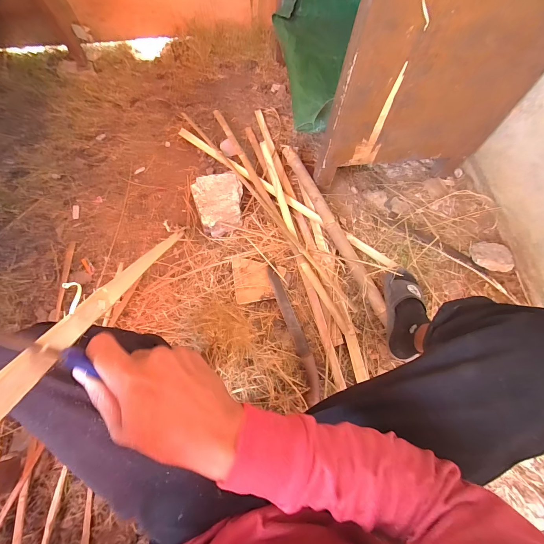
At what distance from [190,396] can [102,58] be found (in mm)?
1702

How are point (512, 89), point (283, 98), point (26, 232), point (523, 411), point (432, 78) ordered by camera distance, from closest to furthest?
point (523, 411)
point (432, 78)
point (512, 89)
point (26, 232)
point (283, 98)

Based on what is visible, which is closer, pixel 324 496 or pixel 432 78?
pixel 324 496

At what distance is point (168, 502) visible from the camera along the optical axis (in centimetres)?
34.5

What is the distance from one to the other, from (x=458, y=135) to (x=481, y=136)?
4.48 inches

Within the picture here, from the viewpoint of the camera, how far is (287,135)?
1124mm

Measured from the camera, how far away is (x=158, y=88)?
4.145 ft

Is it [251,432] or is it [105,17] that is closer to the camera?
[251,432]

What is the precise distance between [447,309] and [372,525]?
1.274 ft

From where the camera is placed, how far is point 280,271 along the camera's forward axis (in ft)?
2.85

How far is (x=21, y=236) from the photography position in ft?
3.15

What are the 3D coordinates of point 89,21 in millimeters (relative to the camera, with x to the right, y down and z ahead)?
(-833, -1143, 1302)

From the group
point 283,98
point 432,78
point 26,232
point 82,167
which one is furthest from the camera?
point 283,98

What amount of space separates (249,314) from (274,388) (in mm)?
217

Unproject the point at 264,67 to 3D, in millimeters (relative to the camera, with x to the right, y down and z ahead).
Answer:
(-35, -931, 1299)

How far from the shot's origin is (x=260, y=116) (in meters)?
1.18

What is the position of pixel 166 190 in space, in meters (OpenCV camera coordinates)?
(-0.389, -0.300, 1.050)

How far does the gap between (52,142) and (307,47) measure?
103.3 cm

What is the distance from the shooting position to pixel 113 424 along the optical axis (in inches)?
8.28

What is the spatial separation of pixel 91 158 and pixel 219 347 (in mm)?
912

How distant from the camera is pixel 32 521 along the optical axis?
0.67 metres

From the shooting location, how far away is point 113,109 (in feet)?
3.95

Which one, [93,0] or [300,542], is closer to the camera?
[300,542]
